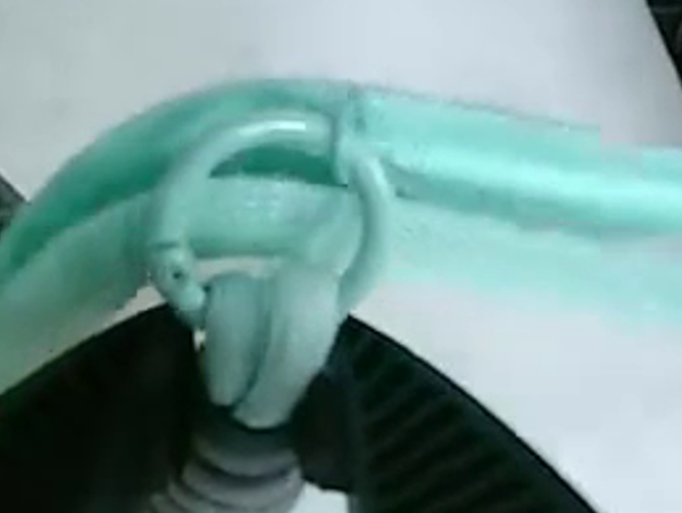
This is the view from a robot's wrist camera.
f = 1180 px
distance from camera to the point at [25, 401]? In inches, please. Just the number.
4.5
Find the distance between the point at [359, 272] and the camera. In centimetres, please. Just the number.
12.6
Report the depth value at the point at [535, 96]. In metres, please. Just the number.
0.505
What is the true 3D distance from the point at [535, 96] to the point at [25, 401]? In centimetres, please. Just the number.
41.5
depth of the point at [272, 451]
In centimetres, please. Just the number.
12.7
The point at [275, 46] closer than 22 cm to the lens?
Nope
